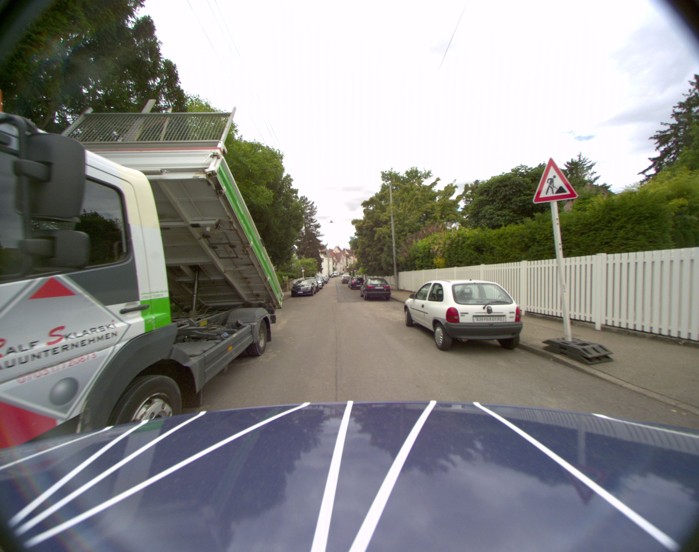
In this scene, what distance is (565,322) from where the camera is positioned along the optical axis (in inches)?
243

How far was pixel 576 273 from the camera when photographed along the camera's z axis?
5900 mm

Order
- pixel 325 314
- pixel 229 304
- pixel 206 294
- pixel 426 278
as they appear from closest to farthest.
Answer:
pixel 206 294, pixel 229 304, pixel 325 314, pixel 426 278

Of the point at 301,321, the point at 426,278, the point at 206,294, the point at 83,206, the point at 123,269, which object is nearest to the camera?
the point at 123,269

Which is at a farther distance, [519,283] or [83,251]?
[519,283]

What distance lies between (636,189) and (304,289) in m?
31.5

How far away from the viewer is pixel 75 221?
208 cm

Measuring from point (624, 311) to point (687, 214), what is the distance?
3327 centimetres

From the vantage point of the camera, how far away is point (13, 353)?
4.08 ft

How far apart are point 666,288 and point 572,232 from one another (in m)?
2.67

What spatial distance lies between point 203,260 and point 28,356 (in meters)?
3.03

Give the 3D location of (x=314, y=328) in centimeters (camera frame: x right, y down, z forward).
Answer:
(-118, 163, 802)

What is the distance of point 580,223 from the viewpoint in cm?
624

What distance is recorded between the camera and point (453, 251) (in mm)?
11659

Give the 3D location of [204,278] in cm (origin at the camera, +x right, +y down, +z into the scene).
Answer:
(-289, 0, 484)

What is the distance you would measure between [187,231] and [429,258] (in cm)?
1355

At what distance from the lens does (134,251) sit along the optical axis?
2037mm

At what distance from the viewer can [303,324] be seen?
8.83 metres

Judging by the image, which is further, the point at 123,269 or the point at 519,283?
the point at 519,283

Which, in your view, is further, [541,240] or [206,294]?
[541,240]

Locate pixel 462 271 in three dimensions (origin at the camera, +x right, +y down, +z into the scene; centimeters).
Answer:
(503, -34, 1107)

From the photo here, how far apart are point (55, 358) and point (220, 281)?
441 cm

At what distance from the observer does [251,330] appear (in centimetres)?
457
